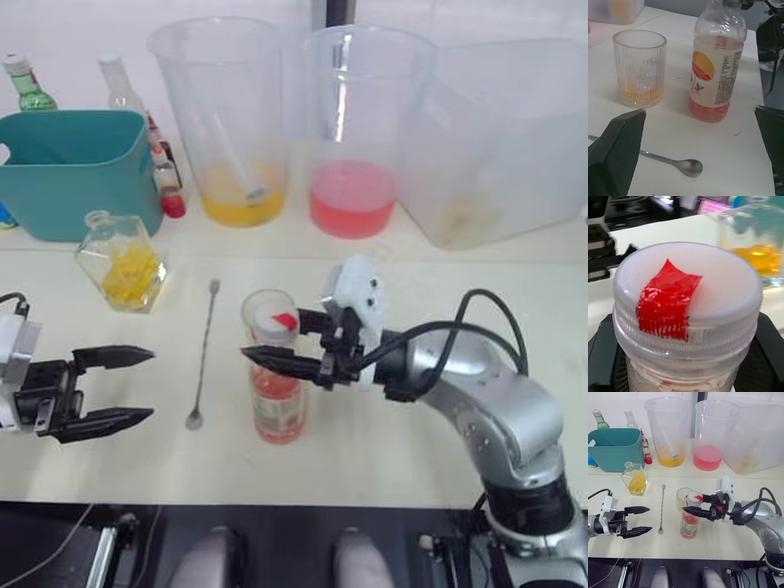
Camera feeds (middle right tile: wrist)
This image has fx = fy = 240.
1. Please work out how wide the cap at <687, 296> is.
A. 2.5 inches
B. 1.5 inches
B.
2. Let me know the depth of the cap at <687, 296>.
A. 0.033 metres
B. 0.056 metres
B.
